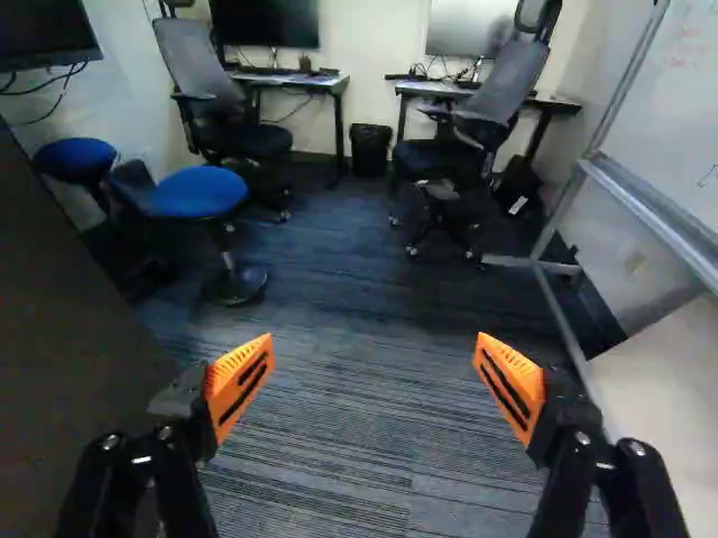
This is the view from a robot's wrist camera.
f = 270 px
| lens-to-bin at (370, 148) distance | 235.1 cm |
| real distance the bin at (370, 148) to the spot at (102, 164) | 180.0 cm |
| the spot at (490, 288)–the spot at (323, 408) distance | 105.4 cm |
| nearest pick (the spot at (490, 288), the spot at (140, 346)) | The spot at (140, 346) |
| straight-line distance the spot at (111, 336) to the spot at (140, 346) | 10.3 cm |
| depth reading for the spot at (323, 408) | 97.4 cm |
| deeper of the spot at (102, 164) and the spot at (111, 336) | The spot at (102, 164) |
